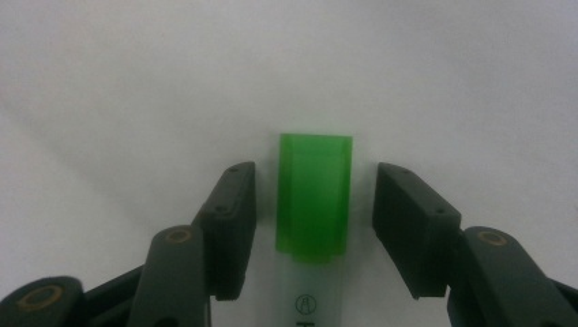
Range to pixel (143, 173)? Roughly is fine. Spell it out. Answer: Four inches
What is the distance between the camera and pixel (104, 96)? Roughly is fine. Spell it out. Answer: Four inches
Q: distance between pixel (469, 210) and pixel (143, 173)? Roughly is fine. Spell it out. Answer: Five inches
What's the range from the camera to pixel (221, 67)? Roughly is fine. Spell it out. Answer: Four inches
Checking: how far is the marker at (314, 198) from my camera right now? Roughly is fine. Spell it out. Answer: Four inches
